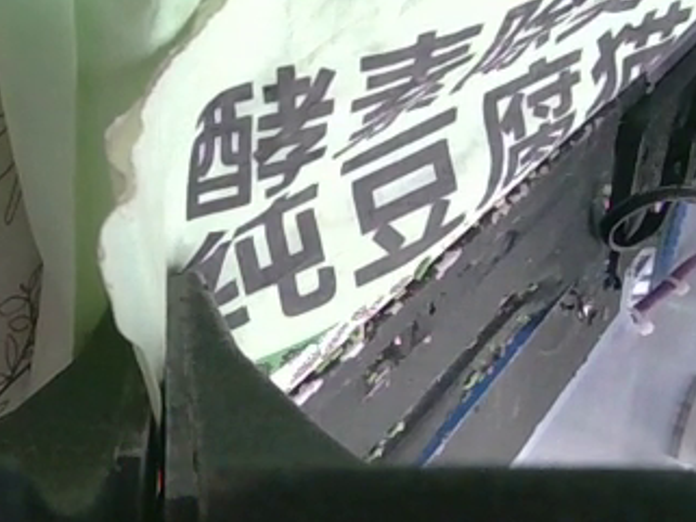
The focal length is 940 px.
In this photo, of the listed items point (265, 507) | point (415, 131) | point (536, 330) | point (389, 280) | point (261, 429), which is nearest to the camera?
point (265, 507)

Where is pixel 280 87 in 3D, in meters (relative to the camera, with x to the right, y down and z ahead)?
(-0.009, -0.023, 0.125)

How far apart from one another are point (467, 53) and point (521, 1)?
0.011 meters

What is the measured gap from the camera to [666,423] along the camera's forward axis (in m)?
0.713

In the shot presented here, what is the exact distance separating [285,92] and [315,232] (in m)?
0.034

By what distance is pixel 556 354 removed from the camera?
378mm

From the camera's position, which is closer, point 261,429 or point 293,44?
point 261,429

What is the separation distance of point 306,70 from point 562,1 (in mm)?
55

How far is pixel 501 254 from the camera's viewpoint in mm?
300

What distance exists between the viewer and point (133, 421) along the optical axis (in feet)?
0.286

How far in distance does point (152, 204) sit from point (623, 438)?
0.504m

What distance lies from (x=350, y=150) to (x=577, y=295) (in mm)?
248

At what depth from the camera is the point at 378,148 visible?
0.152 meters

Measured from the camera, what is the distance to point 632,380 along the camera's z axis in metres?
0.538

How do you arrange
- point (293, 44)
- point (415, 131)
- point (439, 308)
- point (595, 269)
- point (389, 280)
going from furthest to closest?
point (595, 269), point (439, 308), point (389, 280), point (415, 131), point (293, 44)

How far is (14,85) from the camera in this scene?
0.092 m

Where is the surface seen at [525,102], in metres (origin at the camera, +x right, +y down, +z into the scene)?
(0.032, -0.029, 0.178)

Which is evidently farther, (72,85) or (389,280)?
(389,280)

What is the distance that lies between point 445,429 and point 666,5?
0.476 feet

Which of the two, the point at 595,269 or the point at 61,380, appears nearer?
the point at 61,380

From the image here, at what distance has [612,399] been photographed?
50.6cm

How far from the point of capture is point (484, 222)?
0.280 meters

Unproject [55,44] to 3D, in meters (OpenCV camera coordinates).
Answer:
(-0.029, -0.021, 0.087)
